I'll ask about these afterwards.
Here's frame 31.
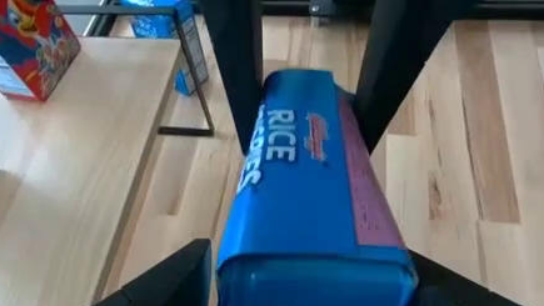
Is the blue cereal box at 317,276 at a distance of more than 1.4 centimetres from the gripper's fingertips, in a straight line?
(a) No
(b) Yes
(b) Yes
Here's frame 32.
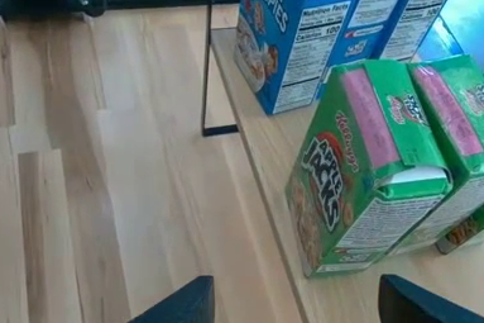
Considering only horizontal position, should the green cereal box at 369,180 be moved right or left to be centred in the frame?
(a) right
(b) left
(b) left
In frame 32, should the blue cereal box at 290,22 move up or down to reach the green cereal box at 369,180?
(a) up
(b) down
(b) down
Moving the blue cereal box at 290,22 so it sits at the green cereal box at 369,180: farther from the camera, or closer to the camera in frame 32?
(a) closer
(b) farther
(a) closer
